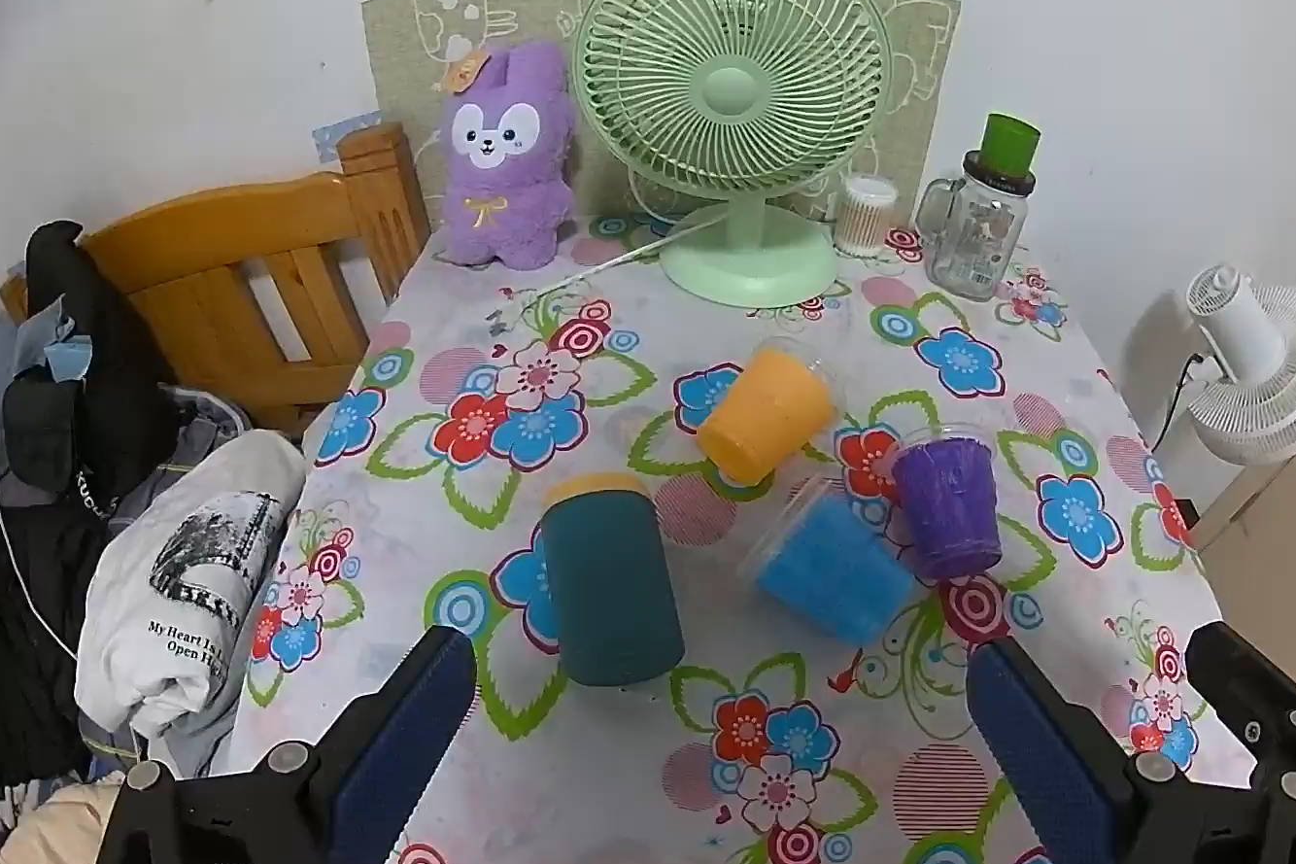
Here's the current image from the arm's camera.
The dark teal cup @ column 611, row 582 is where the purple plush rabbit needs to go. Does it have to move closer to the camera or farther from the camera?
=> closer
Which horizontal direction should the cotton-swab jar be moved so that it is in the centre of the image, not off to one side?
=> left
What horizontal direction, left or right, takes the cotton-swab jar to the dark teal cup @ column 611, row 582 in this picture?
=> left
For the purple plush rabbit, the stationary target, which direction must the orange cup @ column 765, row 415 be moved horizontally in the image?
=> left
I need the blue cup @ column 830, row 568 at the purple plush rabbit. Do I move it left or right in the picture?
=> left
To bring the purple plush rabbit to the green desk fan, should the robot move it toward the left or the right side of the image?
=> right
